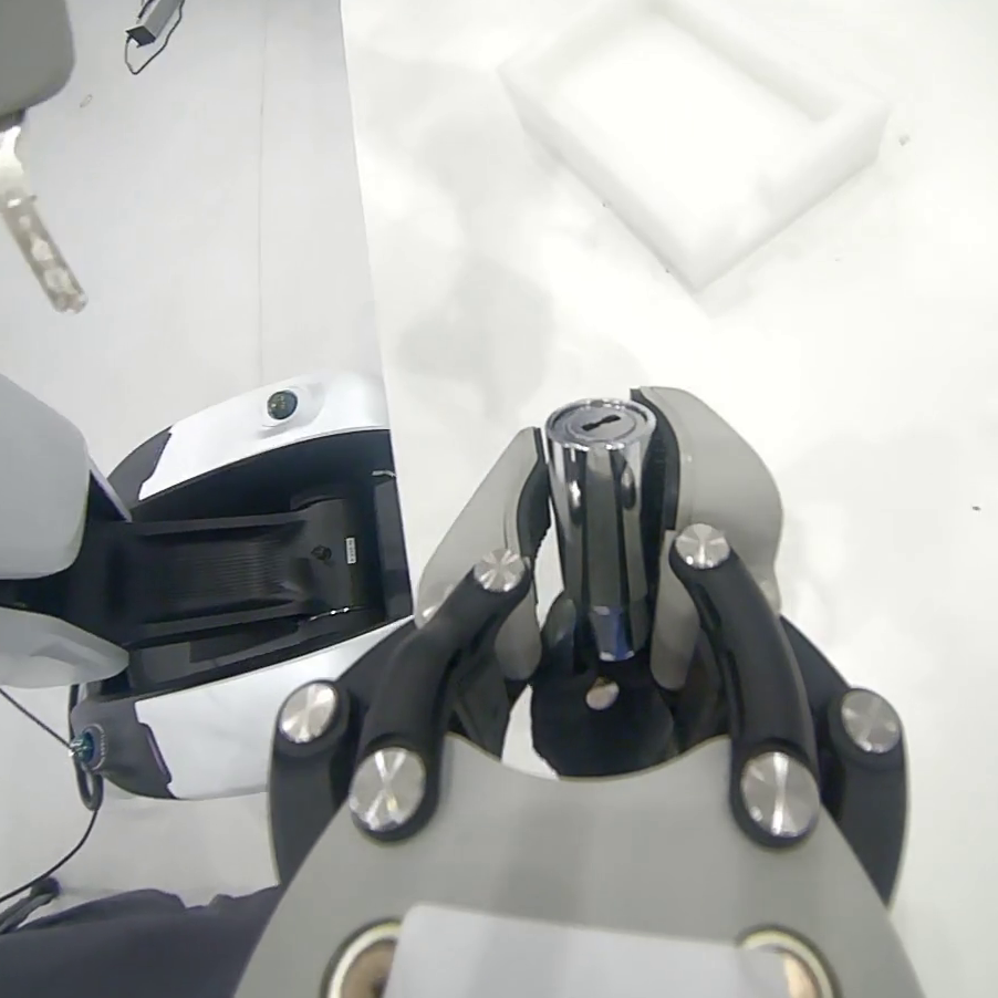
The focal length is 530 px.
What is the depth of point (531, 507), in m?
0.105
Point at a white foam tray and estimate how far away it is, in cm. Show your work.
Pixel: (694, 126)
Endpoints: (603, 200), (768, 31)
Size in pixels = √((768 − 603)² + (200 − 31)²) = 236 px
Physical size ≈ 16.9 cm
Distance from the camera = focal length × physical size / size in pixels = 530 × 16.9 / 236 = 38.0 cm
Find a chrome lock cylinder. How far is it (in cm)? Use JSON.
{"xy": [591, 512], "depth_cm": 10.3}
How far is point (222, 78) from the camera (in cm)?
178.8
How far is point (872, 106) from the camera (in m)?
0.324
